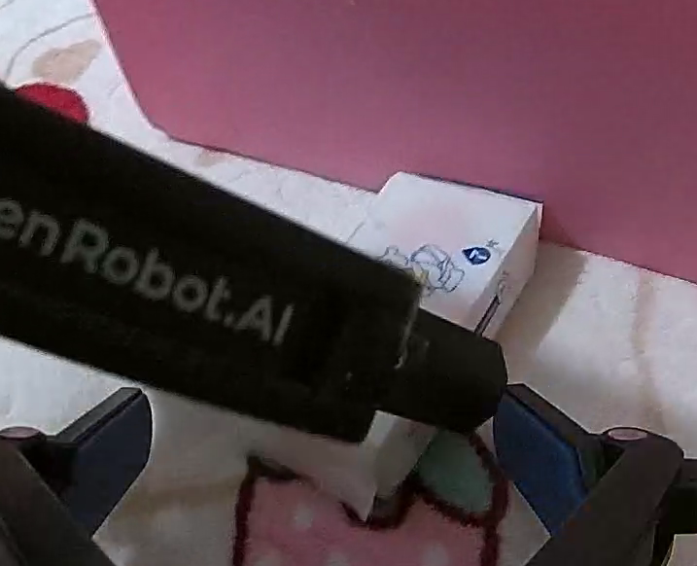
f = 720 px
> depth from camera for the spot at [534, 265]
It's 187 millimeters away.
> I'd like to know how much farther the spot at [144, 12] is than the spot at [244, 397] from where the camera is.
130 millimeters behind.
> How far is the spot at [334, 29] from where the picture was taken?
It's about 172 millimeters away.
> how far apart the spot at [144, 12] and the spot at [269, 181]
approx 66 millimeters
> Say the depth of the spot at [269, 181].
I'd say 227 millimeters.
